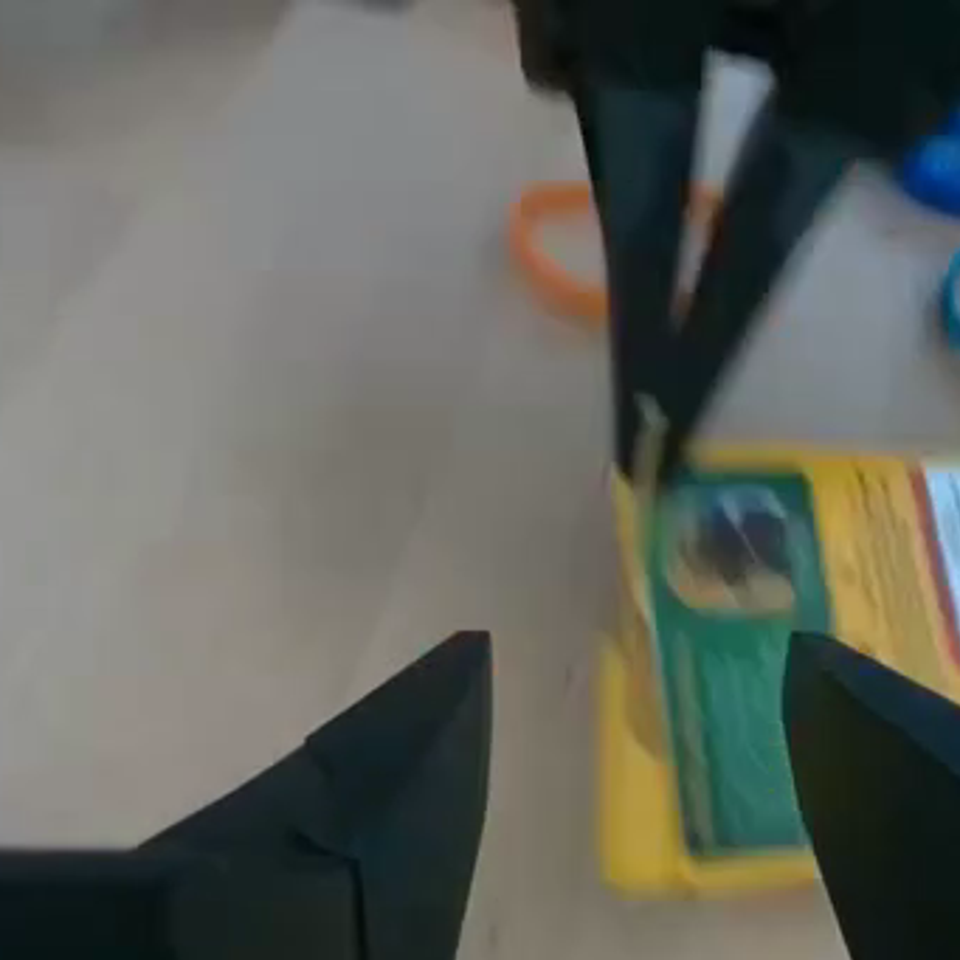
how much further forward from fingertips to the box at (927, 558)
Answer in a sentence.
The forward distance from the fingertips along the gripper's axis to the box at (927, 558) is 0.050 m.

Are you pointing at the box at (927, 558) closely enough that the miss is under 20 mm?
No

